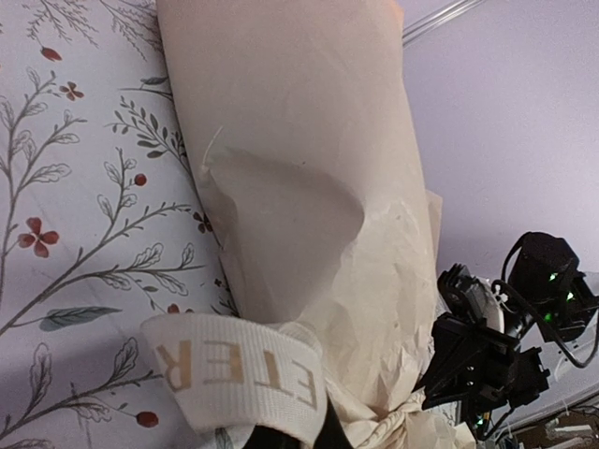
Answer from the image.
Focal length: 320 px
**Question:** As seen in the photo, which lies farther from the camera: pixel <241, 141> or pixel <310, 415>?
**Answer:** pixel <241, 141>

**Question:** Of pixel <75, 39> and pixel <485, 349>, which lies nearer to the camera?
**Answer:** pixel <75, 39>

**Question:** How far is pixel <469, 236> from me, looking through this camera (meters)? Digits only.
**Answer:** 0.655

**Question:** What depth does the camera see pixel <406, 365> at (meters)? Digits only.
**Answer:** 0.115

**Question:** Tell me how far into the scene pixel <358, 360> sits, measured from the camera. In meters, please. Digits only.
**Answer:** 0.109

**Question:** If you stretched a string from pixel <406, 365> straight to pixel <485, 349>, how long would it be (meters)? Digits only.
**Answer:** 0.186

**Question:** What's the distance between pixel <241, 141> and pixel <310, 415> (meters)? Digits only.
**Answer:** 0.098

